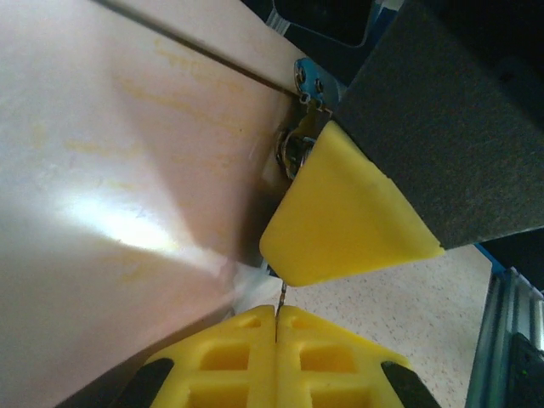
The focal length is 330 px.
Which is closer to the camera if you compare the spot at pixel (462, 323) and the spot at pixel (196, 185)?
spot at pixel (196, 185)
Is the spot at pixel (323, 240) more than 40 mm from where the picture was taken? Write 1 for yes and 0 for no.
1
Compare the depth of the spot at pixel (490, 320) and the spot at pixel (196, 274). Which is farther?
spot at pixel (490, 320)
